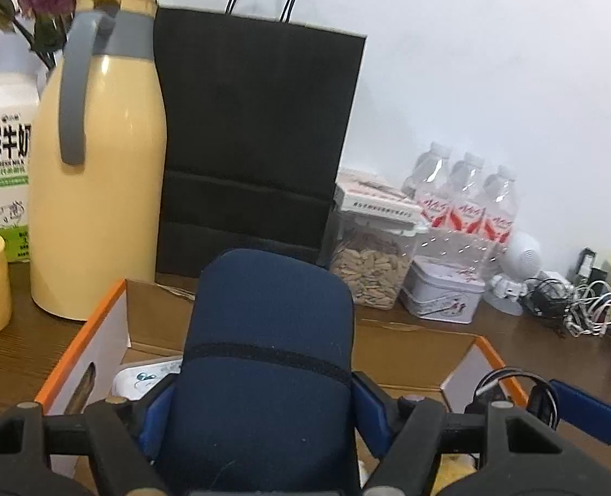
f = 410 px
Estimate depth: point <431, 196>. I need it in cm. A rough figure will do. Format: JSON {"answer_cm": 57}
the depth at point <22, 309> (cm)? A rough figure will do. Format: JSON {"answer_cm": 33}
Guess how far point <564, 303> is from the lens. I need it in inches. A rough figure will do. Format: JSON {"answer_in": 24}
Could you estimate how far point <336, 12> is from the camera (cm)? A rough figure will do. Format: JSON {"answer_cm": 50}
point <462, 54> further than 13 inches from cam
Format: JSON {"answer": true}
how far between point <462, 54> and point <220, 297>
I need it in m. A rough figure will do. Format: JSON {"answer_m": 0.58}
